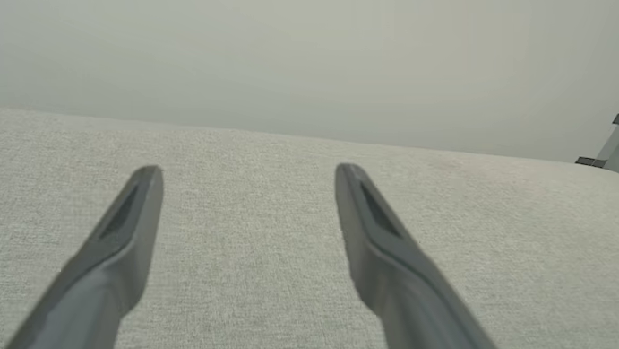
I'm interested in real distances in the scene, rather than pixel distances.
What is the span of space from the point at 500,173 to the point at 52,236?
1.577ft

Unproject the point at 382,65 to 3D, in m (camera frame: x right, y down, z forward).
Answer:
(0.111, -0.172, 0.701)

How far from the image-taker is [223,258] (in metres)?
0.289

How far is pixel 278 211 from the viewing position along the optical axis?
34.8cm

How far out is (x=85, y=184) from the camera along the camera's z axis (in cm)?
31.1

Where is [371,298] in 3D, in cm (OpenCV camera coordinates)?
(1.1, 2.3, 8.7)

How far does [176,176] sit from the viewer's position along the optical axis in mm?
354

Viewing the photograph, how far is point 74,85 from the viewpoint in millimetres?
622

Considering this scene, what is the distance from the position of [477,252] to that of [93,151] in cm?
32.9

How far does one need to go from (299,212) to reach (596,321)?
0.222 metres

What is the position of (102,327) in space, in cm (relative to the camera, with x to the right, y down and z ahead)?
(-3.3, 2.5, 6.7)

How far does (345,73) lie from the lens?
0.698 metres

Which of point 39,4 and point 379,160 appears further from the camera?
point 39,4

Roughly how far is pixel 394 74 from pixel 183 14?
0.340 metres

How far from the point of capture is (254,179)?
0.380 m

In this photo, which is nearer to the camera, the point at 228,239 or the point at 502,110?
the point at 228,239

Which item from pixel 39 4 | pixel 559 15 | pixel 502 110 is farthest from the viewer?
pixel 502 110

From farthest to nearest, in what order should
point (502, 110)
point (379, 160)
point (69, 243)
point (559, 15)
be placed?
point (502, 110) → point (559, 15) → point (379, 160) → point (69, 243)

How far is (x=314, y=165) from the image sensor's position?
43.8cm

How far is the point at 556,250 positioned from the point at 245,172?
275 mm

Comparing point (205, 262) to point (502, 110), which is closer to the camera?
point (205, 262)

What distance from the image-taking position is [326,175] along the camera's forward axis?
421 millimetres

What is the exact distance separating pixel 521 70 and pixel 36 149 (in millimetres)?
720
